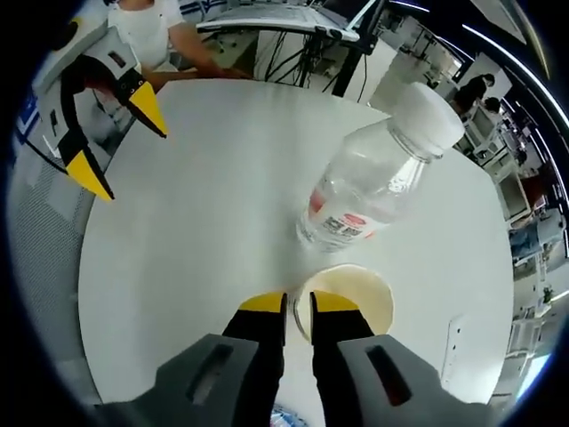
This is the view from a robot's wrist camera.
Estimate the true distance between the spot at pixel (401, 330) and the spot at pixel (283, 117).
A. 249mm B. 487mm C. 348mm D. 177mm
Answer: C. 348mm
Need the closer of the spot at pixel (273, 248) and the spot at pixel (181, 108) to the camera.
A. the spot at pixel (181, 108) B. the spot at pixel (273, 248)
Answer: B. the spot at pixel (273, 248)
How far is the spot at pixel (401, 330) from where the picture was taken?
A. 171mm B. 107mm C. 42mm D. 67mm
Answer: A. 171mm
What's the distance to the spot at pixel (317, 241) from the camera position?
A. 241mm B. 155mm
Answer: B. 155mm
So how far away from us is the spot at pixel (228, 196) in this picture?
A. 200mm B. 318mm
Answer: A. 200mm
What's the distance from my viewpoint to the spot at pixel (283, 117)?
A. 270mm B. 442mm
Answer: A. 270mm
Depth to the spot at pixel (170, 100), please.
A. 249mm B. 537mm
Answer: A. 249mm
